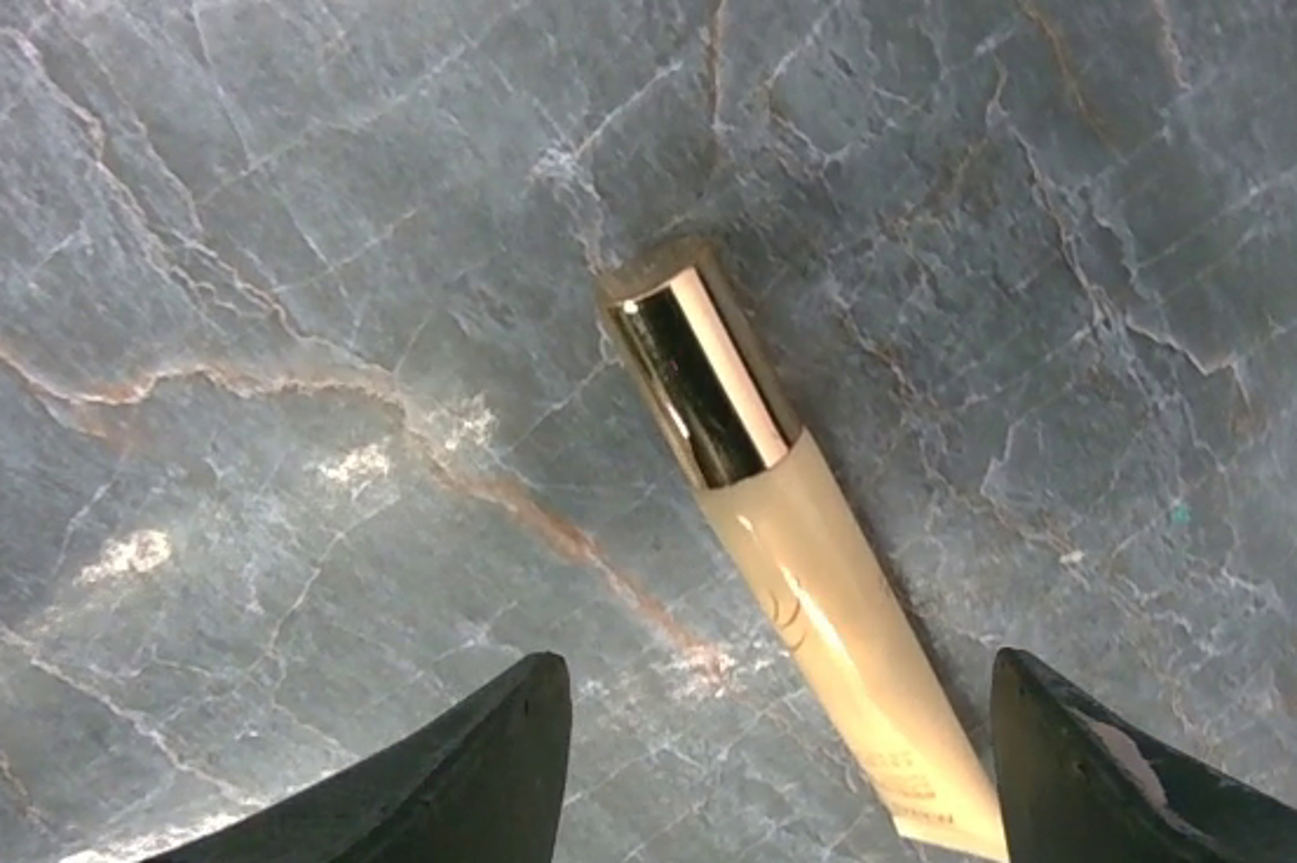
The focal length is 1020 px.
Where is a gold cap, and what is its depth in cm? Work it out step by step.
Position in the image: (671, 313)
Edge pixels: (643, 391), (753, 338)
Apparent size = √((753 − 643)² + (391 − 338)²) = 122 px
Physical size ≈ 1.6 cm
Depth = focal length × physical size ÷ apparent size = 1020 × 1.6 ÷ 122 = 13.4 cm
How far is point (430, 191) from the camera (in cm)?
12.9
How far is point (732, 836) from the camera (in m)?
0.202
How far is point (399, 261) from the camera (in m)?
0.133
